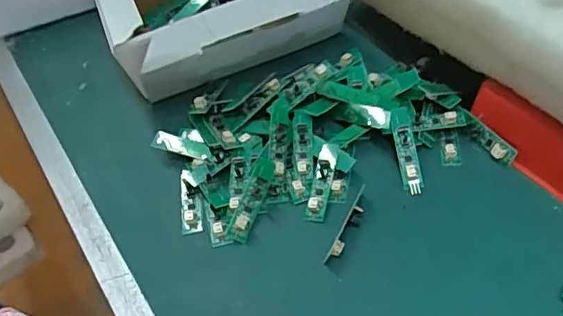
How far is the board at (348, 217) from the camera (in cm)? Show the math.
Edge pixels: (364, 183), (326, 263)
Actual size ≈ 5.9 cm
Size in pixels = √((364 − 326)² + (263 − 183)²) = 89 px
Focal length ≈ 510 px
Distance = focal length × actual size / size in pixels = 510 × 5.9 / 89 = 33.8 cm
